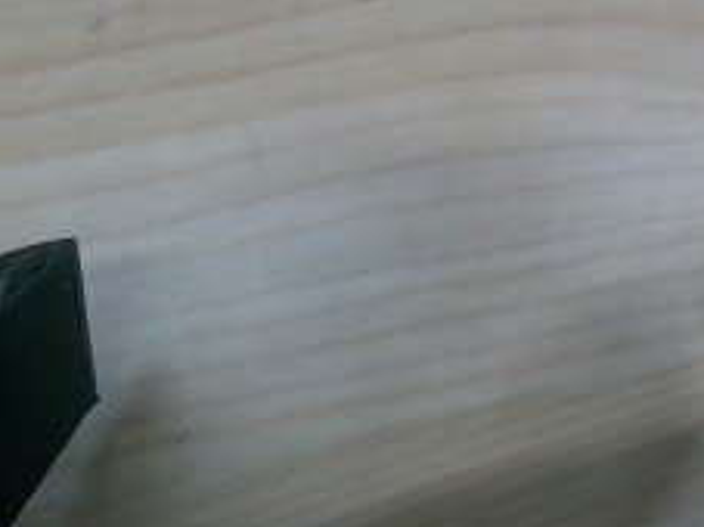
Query: Find the distance between the surface at <593, 407> and the camera. (Unit: cm)
Result: 10.5
Query: Find the distance between the surface at <94, 159> and the camera. (Unit: cm)
Result: 12.1
Query: Find the distance between the surface at <519, 110> and the camera. (Unit: cm)
Result: 12.6
Query: Find the distance between the surface at <29, 407> and the camera. (Unit: cm)
Result: 7.4
